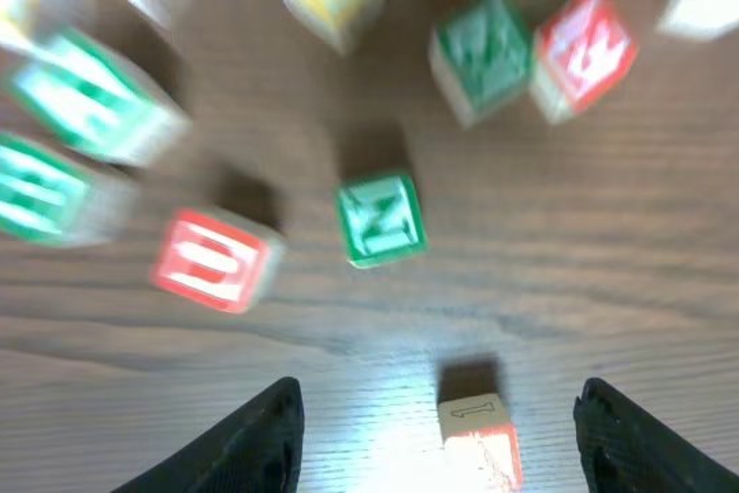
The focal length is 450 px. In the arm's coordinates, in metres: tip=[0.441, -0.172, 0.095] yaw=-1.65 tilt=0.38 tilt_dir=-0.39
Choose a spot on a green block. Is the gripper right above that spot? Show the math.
Green block: at (43, 186)
Spot straight below the gripper: (406, 299)
Gap right in the picture ≈ -0.127 m
Gap up in the picture ≈ 0.048 m
Picture right, in the arm's axes = (cos(yaw), sin(yaw)) = (cos(-1.65), sin(-1.65)) = (-0.079, -0.997)
Picture up, in the arm's axes = (-sin(yaw), cos(yaw)) = (0.997, -0.079)
Move = gap right × picture right + gap up × picture up = -0.127 × (-0.079, -0.997) + 0.048 × (0.997, -0.079) = (0.058, 0.123) m
Goal = tip + move = (0.441, -0.172) + (0.058, 0.123) = (0.499, -0.049) m
Length of the move = √(0.058² + 0.123²) = 0.136 m
Lined up (within 0.02 m)? 0.136 ≥ 0.02, so no
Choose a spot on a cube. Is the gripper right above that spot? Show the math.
Cube: at (377, 203)
Spot straight below the gripper: (406, 299)
Gap right in the picture ≈ -0.012 m
Gap up in the picture ≈ 0.043 m
Picture right, in the arm's axes = (cos(yaw), sin(yaw)) = (cos(-1.65), sin(-1.65)) = (-0.079, -0.997)
Picture up, in the arm's axes = (-sin(yaw), cos(yaw)) = (0.997, -0.079)
Move = gap right × picture right + gap up × picture up = -0.012 × (-0.079, -0.997) + 0.043 × (0.997, -0.079) = (0.044, 0.009) m
Goal = tip + move = (0.441, -0.172) + (0.044, 0.009) = (0.485, -0.163) m
Length of the move = √(0.044² + 0.009²) = 0.045 m
Lined up (within 0.02 m)? 0.045 ≥ 0.02, so no
